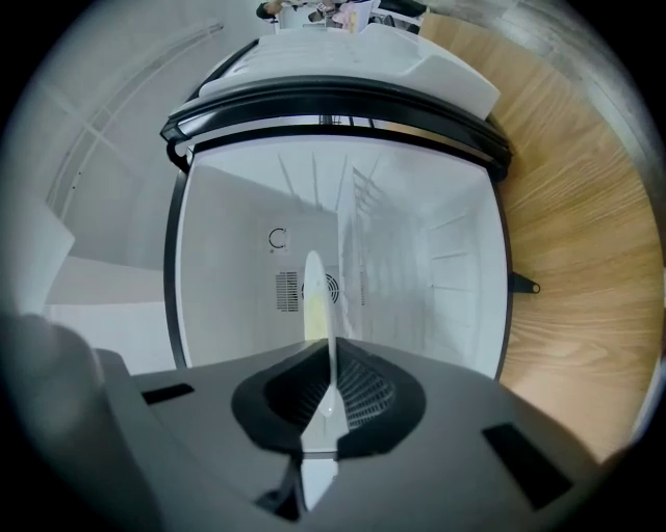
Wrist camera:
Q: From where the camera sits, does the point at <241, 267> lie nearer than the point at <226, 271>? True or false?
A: False
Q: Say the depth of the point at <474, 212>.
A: The point at <474, 212> sits 7.7 inches from the camera.
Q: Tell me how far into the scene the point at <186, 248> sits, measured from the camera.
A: The distance between the lens and the point at <186, 248> is 5.3 inches.
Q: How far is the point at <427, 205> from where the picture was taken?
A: The depth of the point at <427, 205> is 10.8 inches.
